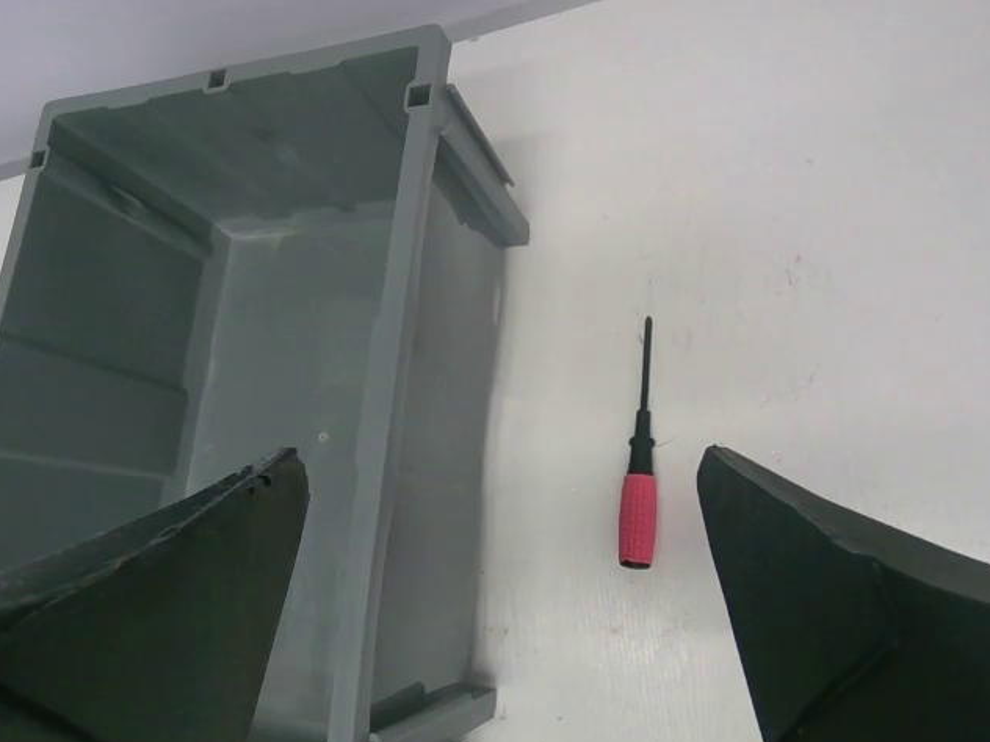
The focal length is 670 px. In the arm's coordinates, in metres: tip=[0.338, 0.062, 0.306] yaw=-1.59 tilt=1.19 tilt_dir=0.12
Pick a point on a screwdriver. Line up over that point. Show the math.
Screwdriver: pixel (638, 497)
Where the gripper would land: (655, 536)
Error right in the picture ≈ -0.008 m
Error up in the picture ≈ 0.023 m
Picture right, in the arm's axes = (cos(yaw), sin(yaw)) = (cos(-1.59), sin(-1.59)) = (-0.019, -1.000)
Picture up, in the arm's axes = (-sin(yaw), cos(yaw)) = (1.000, -0.019)
Move = error right · picture right + error up · picture up = -0.008 · (-0.019, -1.000) + 0.023 · (1.000, -0.019) = (0.023, 0.008) m
Target = tip + move = (0.338, 0.062) + (0.023, 0.008) = (0.361, 0.070) m
Length of the move = √(0.023² + 0.008²) = 0.024 m
Lined up to begin with (within 0.02 m)? 0.024 ≥ 0.02, so no
